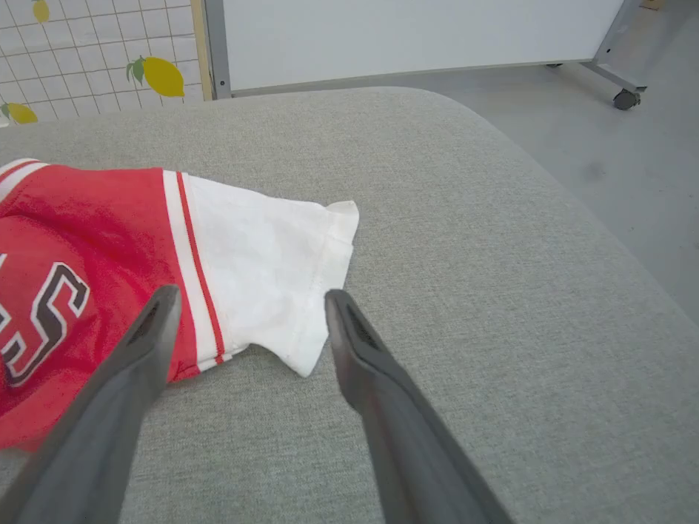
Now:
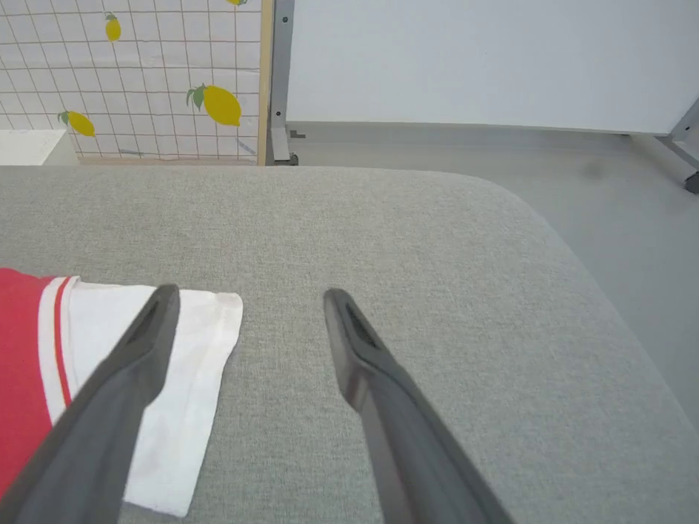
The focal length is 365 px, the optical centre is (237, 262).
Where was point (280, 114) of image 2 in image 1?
[224, 83]
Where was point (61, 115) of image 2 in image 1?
[0, 109]
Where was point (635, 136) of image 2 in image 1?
[562, 65]
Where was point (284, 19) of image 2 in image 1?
out of view
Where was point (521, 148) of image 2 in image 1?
[458, 90]
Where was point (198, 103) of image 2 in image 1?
[139, 77]
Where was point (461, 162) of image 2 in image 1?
hidden
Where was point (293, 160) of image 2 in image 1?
hidden
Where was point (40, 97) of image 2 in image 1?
out of view
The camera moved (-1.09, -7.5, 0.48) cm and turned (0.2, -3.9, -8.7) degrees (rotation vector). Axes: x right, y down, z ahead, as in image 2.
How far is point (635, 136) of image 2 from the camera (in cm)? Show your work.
In image 1: (562, 65)
Lens distortion: too large to triangulate
Estimated depth ≈ 106.8 cm
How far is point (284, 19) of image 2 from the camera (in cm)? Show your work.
In image 1: out of view, so can't triangulate
Estimated depth ≈ 80.6 cm
